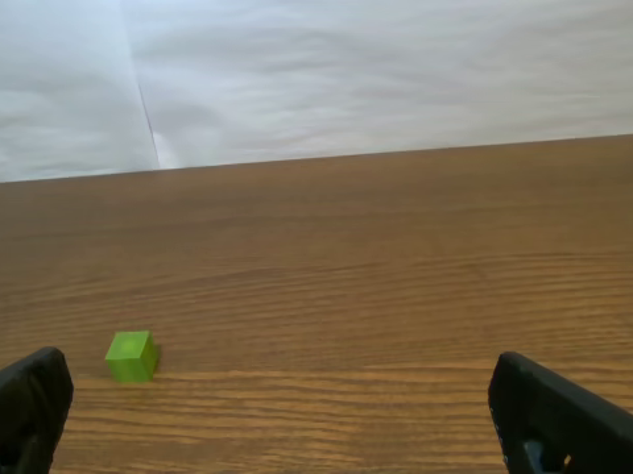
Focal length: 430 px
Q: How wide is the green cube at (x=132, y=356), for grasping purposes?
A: 4 centimeters
